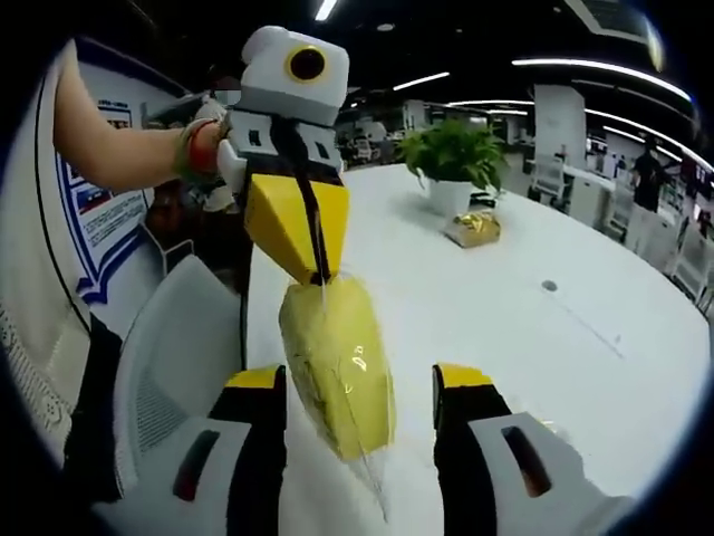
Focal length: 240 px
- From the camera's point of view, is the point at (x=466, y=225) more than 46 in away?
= no
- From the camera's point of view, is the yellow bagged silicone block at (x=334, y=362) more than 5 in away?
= no
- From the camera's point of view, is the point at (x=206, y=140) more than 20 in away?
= no
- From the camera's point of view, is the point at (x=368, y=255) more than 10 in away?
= yes
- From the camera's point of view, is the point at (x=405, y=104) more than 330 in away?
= no
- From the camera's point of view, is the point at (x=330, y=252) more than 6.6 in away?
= no
